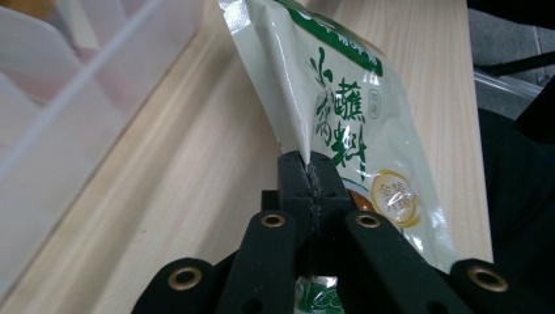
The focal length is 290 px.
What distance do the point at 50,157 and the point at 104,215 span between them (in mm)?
38

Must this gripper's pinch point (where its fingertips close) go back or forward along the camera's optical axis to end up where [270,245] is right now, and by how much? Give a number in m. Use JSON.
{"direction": "back", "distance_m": 0.051}

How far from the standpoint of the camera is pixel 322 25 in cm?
12.4

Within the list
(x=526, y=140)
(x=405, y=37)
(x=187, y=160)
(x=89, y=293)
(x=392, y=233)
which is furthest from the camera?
(x=526, y=140)

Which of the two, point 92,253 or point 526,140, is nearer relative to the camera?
point 92,253

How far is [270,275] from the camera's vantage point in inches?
2.14

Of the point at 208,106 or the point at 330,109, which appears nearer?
the point at 330,109

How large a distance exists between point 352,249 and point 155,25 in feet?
0.422

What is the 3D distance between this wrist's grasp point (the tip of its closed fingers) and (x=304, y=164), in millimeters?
16

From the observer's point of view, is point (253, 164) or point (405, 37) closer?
point (253, 164)

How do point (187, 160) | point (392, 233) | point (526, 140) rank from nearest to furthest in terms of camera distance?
point (392, 233) < point (187, 160) < point (526, 140)

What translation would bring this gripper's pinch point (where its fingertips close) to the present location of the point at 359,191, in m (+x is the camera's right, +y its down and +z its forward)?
(0.026, 0.007, 0.009)

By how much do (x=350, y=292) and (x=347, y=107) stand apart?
84mm

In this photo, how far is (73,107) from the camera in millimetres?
99

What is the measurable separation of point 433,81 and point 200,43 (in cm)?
16.1

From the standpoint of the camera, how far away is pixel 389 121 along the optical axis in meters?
0.162

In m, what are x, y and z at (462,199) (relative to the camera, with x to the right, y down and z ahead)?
(0.101, 0.023, 0.153)

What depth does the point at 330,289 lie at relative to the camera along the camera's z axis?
0.292 ft

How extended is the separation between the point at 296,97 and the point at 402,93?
0.114m

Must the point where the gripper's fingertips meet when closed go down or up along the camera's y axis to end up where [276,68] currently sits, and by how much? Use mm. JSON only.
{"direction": "up", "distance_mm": 38}

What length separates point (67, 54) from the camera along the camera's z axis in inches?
3.96

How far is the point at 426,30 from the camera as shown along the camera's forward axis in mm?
226

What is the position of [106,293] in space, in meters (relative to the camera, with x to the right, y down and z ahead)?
(-0.067, 0.054, 0.111)

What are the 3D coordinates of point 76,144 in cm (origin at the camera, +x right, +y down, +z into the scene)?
(-7.7, -0.5, 10.8)

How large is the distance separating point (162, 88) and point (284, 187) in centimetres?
11.7

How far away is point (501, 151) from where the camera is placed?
10.39 inches

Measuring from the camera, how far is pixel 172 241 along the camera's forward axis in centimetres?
12.4
